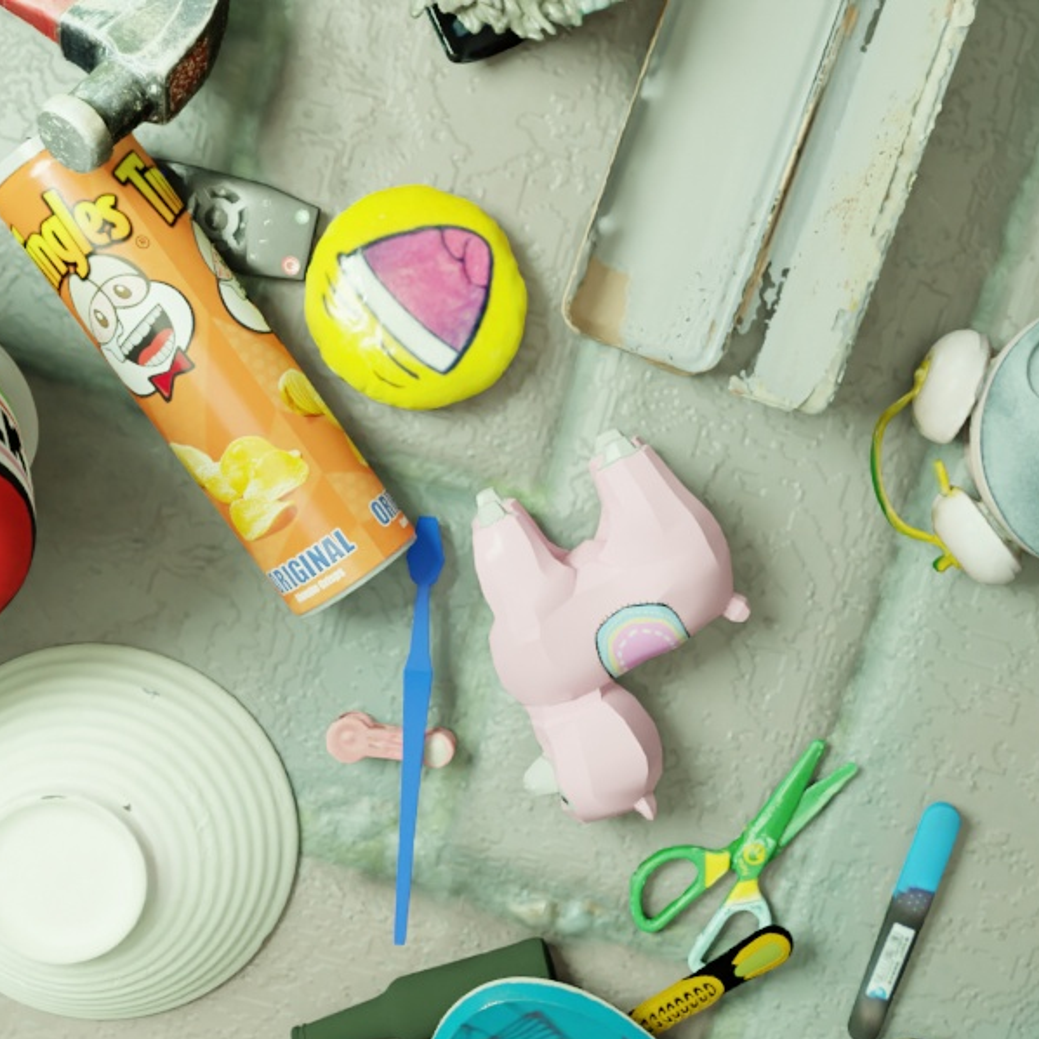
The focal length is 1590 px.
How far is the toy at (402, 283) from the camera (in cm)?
67.4
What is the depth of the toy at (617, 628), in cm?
69.0
